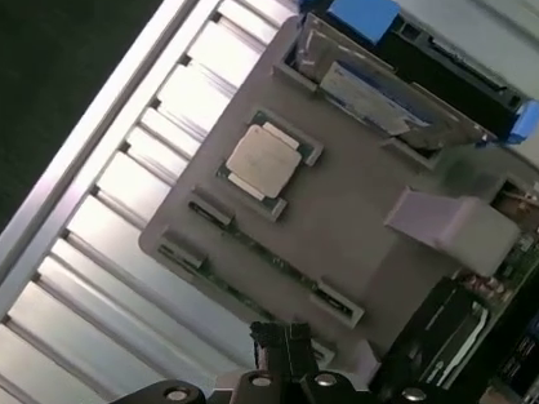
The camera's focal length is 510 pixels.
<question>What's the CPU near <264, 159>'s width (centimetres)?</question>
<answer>~4.3 centimetres</answer>
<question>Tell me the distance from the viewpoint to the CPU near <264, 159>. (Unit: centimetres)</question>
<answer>~35.8 centimetres</answer>
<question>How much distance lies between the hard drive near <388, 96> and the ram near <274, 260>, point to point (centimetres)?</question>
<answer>~15.7 centimetres</answer>
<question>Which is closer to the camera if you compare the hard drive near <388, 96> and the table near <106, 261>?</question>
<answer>the hard drive</answer>
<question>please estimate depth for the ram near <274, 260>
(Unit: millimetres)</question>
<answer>~362 millimetres</answer>
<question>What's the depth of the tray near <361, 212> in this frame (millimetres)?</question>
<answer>~368 millimetres</answer>
